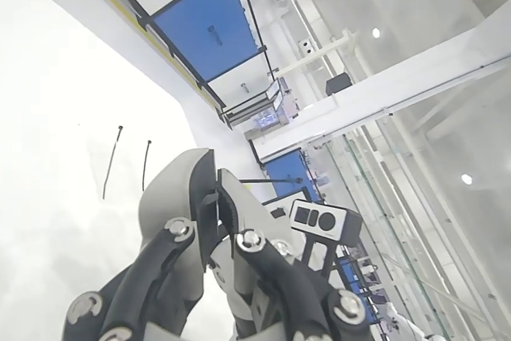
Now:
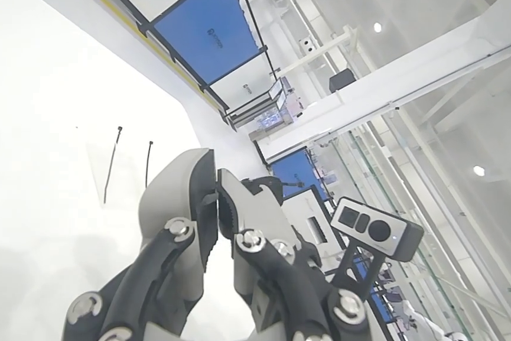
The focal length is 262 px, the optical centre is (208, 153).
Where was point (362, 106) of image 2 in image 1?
[357, 110]
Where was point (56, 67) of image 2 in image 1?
[56, 63]
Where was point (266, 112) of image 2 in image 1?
[262, 112]
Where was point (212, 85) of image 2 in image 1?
[210, 83]
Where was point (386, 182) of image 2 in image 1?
[376, 186]
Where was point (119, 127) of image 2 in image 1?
[120, 126]
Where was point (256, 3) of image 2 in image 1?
[257, 2]
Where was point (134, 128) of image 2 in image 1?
[133, 126]
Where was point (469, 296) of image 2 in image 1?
[451, 300]
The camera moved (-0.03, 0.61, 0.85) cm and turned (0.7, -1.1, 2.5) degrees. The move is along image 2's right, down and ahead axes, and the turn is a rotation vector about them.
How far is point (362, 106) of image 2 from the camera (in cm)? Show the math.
Match in image 1: (357, 110)
Lens distortion: small
Corrected for the turn = (357, 110) rotated by (-0.7, 1.1, -2.5) degrees = (361, 106)
Parallax in x = 361 - 362 = -1 px, too small to triangulate
Depth ≈ 266.7 cm
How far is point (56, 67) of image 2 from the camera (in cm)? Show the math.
Match in image 1: (56, 63)
Lens distortion: small
Corrected for the turn = (56, 63) rotated by (-0.7, 1.1, -2.5) degrees = (60, 74)
Parallax in y = 74 - 67 = 7 px, too small to triangulate
Depth ≈ 34.0 cm
